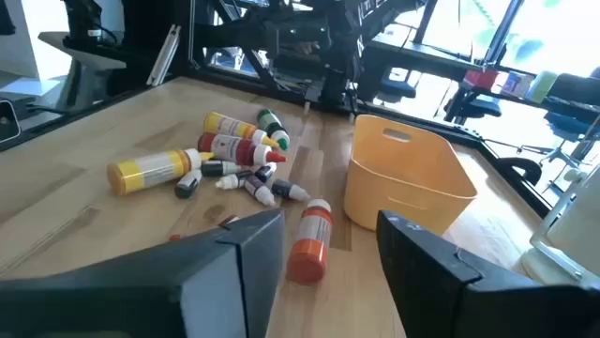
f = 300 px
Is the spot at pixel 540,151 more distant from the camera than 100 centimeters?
Yes.

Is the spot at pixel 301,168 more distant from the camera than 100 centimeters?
No.

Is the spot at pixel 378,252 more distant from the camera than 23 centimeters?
Yes.

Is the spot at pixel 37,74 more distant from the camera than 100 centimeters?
Yes.

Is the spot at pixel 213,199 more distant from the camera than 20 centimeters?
Yes.

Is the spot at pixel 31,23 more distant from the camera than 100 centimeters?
Yes.

